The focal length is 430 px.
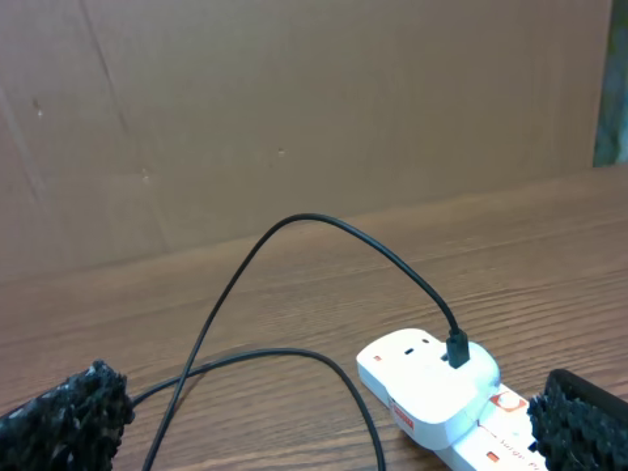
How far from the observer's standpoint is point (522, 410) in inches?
10.22

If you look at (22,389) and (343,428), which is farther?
(22,389)

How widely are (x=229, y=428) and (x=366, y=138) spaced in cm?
42.1

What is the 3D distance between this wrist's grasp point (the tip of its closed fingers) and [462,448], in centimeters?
19.3

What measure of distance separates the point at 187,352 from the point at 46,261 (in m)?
0.36

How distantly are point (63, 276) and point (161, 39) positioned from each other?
1.188 feet

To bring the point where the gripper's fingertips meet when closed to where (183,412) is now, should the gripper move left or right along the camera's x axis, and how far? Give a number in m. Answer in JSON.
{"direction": "left", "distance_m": 0.110}

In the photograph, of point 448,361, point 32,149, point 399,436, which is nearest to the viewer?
point 448,361

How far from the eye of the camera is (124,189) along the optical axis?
60.7 centimetres

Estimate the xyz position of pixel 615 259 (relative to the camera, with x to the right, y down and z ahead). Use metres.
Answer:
(0.313, 0.025, 0.421)

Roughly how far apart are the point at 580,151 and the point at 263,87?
48.9 cm

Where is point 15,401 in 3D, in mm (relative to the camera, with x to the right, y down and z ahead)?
(-272, 151, 401)

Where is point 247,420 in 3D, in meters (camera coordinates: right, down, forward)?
(-0.050, 0.142, 0.327)

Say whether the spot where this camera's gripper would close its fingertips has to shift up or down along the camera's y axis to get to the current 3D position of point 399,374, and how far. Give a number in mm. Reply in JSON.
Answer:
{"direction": "down", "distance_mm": 55}

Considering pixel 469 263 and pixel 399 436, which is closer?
pixel 399 436

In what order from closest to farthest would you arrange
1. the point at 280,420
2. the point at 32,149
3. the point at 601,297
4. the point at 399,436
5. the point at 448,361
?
the point at 448,361, the point at 399,436, the point at 280,420, the point at 601,297, the point at 32,149

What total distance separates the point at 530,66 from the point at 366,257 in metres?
0.36

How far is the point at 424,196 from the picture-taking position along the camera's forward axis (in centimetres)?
64.1

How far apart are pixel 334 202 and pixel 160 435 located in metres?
0.39

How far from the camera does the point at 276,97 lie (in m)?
0.57

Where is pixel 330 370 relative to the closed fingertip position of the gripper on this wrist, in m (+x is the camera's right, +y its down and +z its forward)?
(0.009, 0.080, 0.263)

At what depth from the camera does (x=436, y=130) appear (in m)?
0.60

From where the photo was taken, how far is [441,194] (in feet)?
2.11

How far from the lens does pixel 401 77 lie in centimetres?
57.2

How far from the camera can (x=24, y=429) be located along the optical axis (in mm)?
68

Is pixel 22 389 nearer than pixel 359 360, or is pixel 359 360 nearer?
pixel 359 360

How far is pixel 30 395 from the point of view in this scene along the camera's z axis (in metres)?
0.40
